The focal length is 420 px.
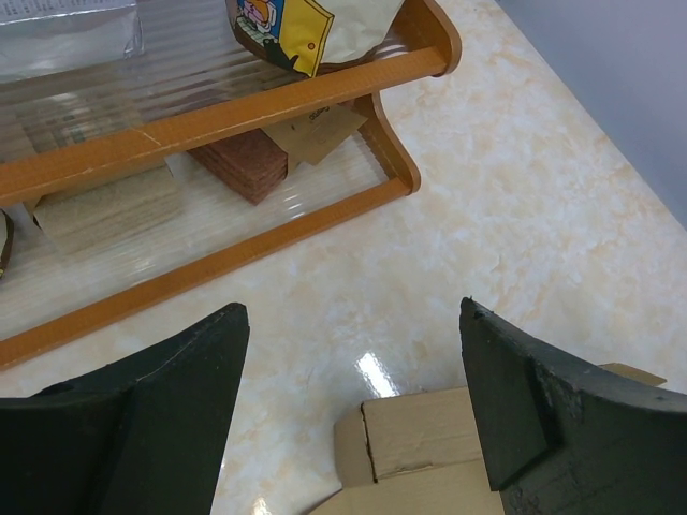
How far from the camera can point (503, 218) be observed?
1.613ft

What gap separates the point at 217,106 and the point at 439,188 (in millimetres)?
290

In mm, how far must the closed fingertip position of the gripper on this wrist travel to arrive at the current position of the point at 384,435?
168

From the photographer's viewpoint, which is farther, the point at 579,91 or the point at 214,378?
the point at 579,91

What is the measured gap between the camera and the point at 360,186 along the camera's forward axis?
45.3cm

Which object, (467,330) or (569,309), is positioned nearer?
(467,330)

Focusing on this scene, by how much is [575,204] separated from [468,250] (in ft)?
0.588

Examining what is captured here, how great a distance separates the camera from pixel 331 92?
0.291 m

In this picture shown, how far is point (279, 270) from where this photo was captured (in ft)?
1.322

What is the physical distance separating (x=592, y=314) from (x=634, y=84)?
13.78 inches

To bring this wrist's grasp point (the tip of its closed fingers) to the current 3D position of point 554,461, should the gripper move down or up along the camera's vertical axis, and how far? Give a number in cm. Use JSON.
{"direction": "down", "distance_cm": 1.9}

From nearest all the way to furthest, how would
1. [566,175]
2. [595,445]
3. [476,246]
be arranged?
[595,445], [476,246], [566,175]

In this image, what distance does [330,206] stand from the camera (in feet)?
1.364

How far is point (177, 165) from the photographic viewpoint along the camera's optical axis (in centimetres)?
40.4

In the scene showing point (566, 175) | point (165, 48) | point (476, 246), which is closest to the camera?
point (165, 48)

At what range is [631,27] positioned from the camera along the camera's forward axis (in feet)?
1.830

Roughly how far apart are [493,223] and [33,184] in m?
0.427

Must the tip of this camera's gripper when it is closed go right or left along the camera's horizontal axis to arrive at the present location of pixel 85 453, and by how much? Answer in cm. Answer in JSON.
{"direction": "left", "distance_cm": 4.0}

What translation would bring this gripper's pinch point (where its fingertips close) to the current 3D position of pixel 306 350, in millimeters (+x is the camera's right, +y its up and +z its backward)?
(-40, -65, -233)

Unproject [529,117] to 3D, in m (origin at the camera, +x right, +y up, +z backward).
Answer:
(0.245, 0.191, -0.565)

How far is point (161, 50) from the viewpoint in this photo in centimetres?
27.9

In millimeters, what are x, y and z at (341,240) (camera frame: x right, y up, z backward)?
(-7, 18, -430)

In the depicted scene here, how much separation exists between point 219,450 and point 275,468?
25.4 cm

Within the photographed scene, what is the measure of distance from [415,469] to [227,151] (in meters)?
0.283

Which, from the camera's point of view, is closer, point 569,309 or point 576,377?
point 576,377

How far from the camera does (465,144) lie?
0.518 meters

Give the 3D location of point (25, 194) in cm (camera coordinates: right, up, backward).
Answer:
(-17.3, 3.4, -22.1)
